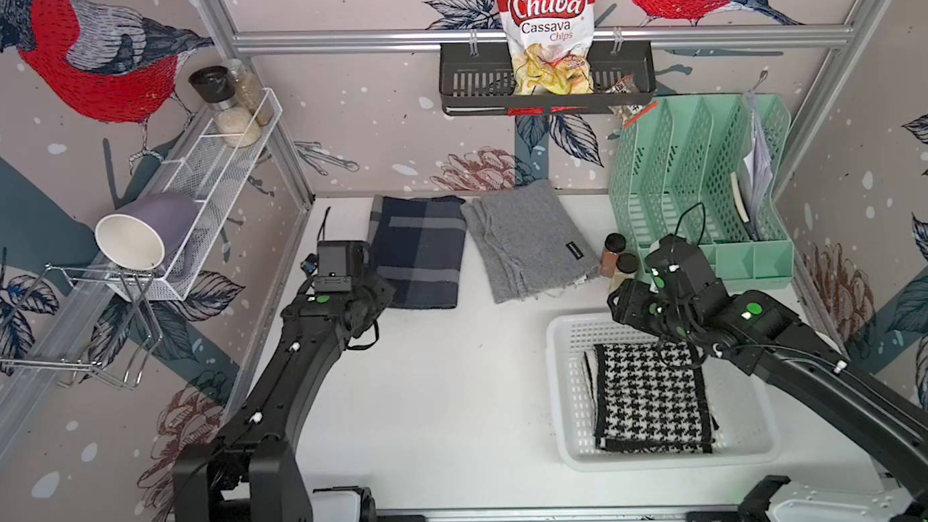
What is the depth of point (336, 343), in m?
0.581
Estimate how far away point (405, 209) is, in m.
1.181
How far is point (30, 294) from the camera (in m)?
0.583
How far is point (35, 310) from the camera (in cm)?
59.3
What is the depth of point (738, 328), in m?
0.520
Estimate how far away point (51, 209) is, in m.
0.618
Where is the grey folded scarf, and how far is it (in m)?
(526, 240), 1.088 m
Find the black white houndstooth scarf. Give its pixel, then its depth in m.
(651, 397), 0.832 m
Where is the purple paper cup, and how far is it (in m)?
(138, 235), 0.619 m
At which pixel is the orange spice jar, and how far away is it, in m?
(614, 244), 1.007 m
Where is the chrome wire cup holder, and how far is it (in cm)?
(104, 320), 68.4 cm
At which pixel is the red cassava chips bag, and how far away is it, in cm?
(546, 5), 81.8 cm
